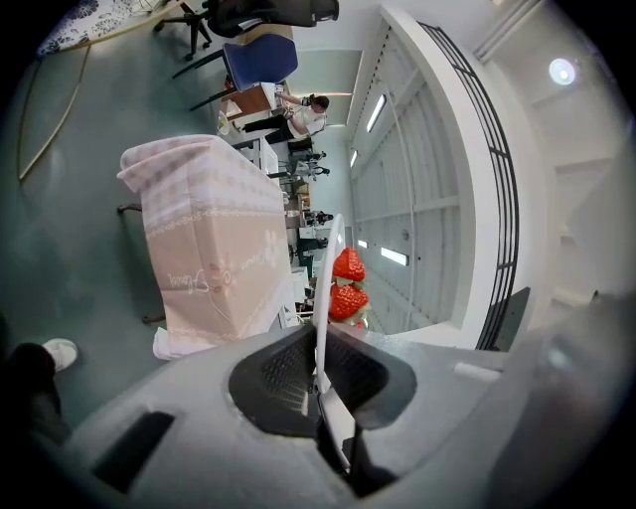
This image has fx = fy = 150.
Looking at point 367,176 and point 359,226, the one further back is point 359,226.
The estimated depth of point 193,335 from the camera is 34.8 centimeters.
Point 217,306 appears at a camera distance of 32.3 centimeters.
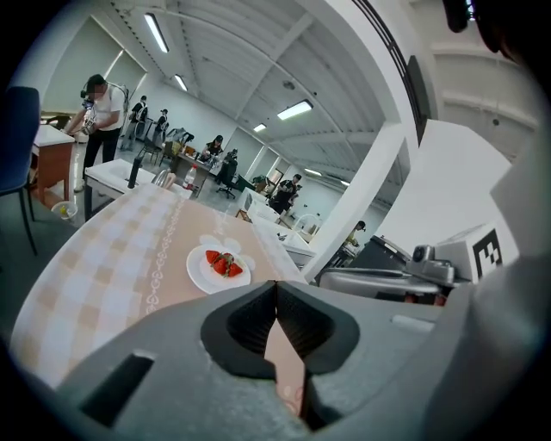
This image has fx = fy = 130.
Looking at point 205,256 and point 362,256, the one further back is point 362,256.
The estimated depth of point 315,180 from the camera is 522.1 centimeters.
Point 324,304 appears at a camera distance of 6.7 centimeters.
